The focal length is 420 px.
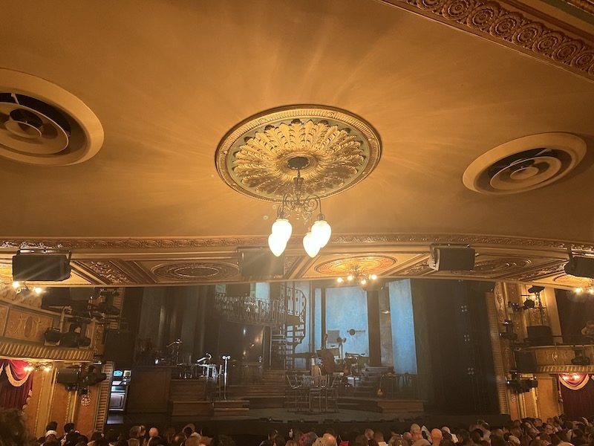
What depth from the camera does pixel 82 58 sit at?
8.43 ft

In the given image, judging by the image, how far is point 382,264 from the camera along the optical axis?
23.7 ft

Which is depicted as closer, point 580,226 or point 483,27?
point 483,27

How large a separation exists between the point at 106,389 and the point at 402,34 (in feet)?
39.7

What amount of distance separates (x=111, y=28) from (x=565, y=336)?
50.0 feet

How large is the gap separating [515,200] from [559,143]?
129 cm

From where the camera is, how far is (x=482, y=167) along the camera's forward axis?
12.8 feet

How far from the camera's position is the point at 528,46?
235 cm

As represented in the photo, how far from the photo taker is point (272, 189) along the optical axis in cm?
428

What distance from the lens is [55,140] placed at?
3.33 m

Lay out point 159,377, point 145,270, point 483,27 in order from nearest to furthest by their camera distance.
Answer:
point 483,27, point 145,270, point 159,377

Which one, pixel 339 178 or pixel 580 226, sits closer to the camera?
pixel 339 178

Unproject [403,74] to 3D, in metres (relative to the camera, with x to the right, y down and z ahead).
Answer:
(0.71, -0.98, 2.75)

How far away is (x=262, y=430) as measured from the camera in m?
9.43

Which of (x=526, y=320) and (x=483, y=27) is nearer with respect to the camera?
(x=483, y=27)

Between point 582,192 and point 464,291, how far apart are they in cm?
1064

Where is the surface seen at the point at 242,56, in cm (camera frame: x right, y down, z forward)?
(-34, -103, 257)

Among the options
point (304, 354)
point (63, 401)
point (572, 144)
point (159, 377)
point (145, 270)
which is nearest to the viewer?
point (572, 144)

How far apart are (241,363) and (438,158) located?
13.7m

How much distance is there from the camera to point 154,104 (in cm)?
301

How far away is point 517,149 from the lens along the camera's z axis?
3629mm

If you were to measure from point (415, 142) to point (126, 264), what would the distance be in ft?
15.8

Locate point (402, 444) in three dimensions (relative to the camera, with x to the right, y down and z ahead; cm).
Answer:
(134, 282, 530)
